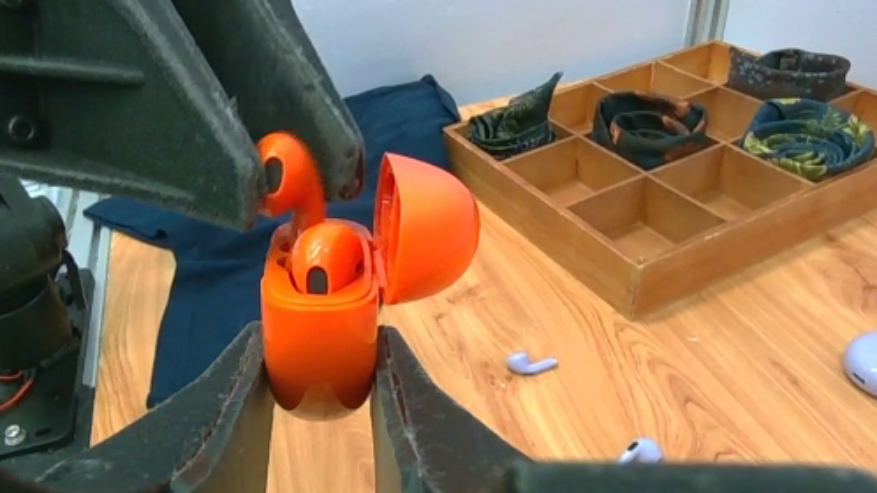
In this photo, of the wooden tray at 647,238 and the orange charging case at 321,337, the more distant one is the wooden tray.
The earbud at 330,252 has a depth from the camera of 11 cm.
